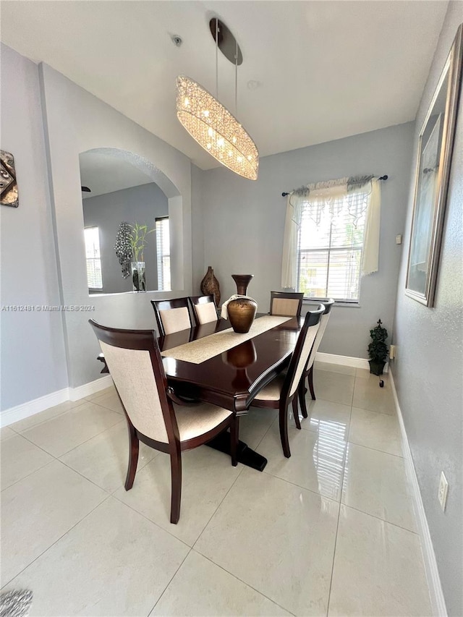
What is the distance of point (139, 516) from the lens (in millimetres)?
1238

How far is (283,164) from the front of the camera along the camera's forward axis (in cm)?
340

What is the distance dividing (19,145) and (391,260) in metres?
3.90

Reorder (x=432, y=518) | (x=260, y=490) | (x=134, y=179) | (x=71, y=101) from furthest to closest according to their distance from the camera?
(x=134, y=179) → (x=71, y=101) → (x=260, y=490) → (x=432, y=518)

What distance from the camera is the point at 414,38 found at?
5.67ft

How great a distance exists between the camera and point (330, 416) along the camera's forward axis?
6.89 ft

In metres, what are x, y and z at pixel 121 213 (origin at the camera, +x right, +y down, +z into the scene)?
(-2.31, -1.99, 4.99)

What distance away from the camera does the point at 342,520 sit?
121 centimetres

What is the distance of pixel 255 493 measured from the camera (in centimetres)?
136

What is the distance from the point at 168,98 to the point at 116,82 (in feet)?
1.53

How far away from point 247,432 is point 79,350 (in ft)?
6.07

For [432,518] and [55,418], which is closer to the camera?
[432,518]

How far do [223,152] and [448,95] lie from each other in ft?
4.39

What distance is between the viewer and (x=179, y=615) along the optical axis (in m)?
0.88

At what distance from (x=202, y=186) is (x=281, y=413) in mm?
3826

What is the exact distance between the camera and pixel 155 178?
10.9ft

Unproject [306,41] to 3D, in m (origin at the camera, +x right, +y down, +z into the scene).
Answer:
(0.56, -2.00, 1.78)

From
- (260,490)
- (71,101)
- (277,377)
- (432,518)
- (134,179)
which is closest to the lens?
(432,518)

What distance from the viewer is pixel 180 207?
11.8 feet

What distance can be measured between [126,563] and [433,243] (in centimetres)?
212

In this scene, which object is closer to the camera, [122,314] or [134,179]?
[122,314]

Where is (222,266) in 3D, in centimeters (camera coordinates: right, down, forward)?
(-15, -72, 407)

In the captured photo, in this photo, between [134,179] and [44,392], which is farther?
[134,179]
